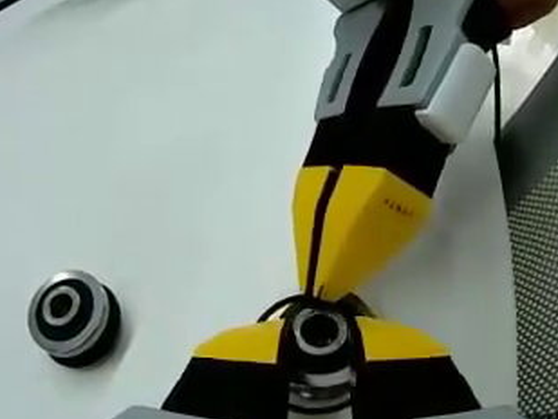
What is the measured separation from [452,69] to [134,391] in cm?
16.7

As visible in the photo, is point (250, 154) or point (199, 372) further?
point (250, 154)

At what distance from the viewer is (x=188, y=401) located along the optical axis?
7.3 cm

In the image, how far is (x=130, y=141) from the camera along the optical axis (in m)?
0.252

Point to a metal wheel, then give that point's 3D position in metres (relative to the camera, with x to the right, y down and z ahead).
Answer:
(322, 371), at (0.013, 0.056, 0.123)

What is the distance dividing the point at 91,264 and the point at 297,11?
14.19 inches

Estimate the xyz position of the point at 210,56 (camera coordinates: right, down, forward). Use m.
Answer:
(-0.068, -0.140, 0.335)

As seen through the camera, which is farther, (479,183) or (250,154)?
(250,154)

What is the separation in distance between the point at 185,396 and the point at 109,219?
15.1 centimetres

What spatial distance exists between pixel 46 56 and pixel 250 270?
1.442 feet

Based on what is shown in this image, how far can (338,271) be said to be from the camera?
4.98 inches

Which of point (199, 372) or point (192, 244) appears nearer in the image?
point (199, 372)

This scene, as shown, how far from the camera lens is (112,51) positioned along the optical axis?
1.242 ft

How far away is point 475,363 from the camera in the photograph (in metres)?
0.128

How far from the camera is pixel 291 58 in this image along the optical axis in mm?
314

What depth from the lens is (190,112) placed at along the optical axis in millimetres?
268

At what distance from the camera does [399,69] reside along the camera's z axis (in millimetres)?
120

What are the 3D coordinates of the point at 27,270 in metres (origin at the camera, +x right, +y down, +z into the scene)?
(-0.141, 0.039, 0.180)
